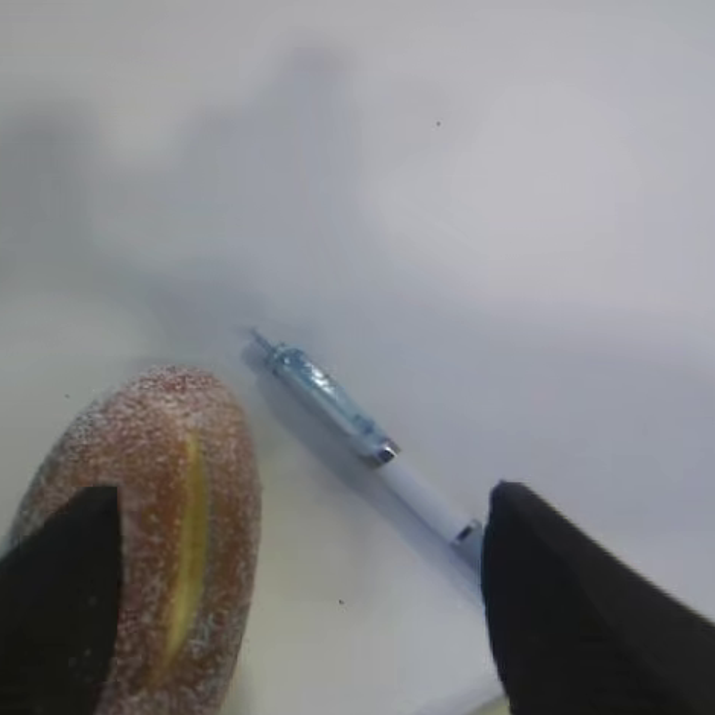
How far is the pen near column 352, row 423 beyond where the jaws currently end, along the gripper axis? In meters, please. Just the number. 0.112
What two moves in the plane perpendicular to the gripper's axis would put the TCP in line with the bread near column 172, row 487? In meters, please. 0.030 left; 0.024 down
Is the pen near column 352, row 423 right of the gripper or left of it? right
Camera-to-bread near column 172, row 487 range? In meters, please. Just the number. 0.179
